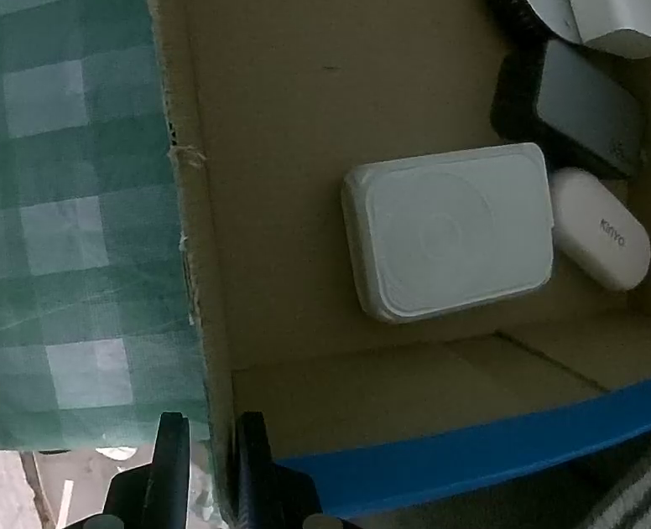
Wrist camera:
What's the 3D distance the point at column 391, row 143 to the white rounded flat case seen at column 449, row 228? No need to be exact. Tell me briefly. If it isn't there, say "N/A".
They're about 5 centimetres apart.
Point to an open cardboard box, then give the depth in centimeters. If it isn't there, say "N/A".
column 294, row 64, 21 centimetres
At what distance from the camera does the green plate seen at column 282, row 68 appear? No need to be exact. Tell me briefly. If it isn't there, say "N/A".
N/A
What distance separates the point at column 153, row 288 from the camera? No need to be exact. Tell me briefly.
21 centimetres.
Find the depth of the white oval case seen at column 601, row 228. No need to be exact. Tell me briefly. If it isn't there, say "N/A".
22 centimetres from the camera.
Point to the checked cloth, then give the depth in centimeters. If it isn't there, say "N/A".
column 25, row 132, 19 centimetres
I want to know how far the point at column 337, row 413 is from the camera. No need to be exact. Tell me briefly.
The depth is 17 centimetres.
